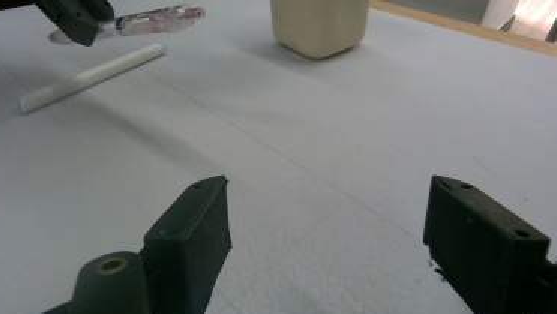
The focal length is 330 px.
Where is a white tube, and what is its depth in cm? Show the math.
Location: (47, 93)
Edges: (19, 106), (163, 46)
Span in the image = sqrt((163 - 19)^2 + (106 - 46)^2) = 156 px
Real span ≈ 13.8 cm
Distance = focal length * real span / span in the image = 330 * 13.8 / 156 = 29.2 cm
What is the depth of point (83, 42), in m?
0.212
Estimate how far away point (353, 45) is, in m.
0.339
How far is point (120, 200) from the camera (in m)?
0.198
